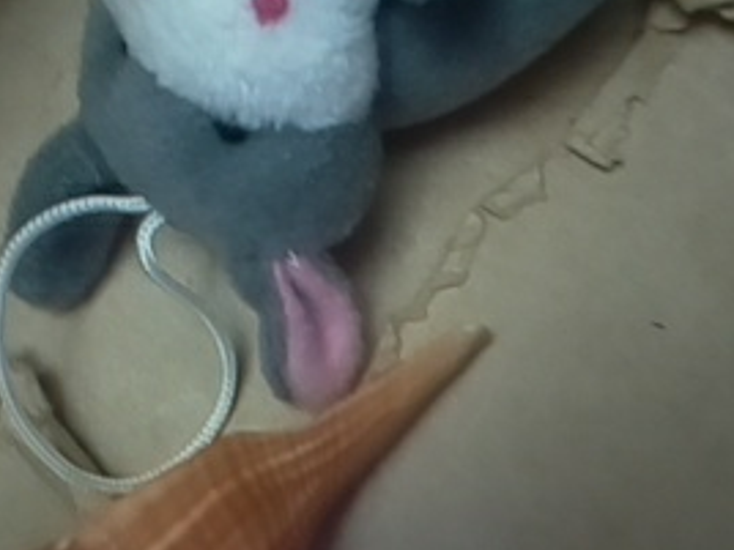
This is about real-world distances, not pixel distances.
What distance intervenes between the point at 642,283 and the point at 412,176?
0.034 metres

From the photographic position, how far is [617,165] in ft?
0.416

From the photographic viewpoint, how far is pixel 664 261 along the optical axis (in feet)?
0.406

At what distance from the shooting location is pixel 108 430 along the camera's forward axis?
0.125 m

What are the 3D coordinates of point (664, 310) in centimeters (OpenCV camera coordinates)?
(3.9, 0.5, 12.3)

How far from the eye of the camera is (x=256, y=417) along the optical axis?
0.401ft

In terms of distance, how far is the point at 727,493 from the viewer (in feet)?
0.383

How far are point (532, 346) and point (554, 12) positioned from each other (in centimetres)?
4.2

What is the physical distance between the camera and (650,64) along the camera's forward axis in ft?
0.422

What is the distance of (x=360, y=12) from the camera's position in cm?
9.3

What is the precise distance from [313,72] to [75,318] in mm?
58

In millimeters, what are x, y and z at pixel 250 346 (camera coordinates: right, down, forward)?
(-16, 10, 124)

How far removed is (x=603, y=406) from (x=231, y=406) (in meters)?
0.050

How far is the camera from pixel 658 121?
0.127 metres

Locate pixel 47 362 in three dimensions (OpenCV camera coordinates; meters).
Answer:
(-0.046, 0.012, 0.128)

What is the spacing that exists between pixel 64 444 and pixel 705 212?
0.093 m

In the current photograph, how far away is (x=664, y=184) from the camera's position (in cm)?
12.6
